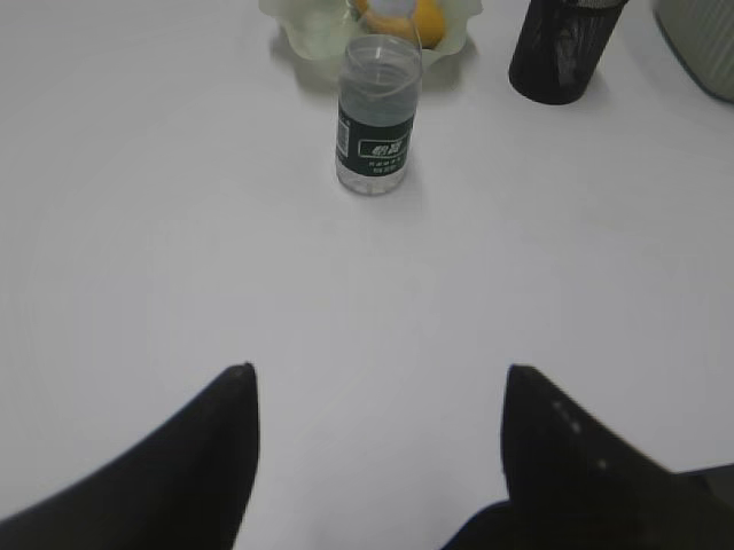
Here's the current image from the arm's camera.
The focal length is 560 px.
> Along the approach vector, what's the offset from the TCP to the bottle? I need it in cm.
29.5
> which direction should the robot hand go, and how much, to face the bottle straight on
I need it in cm. Positive means left and down.
-0.5, -5.4
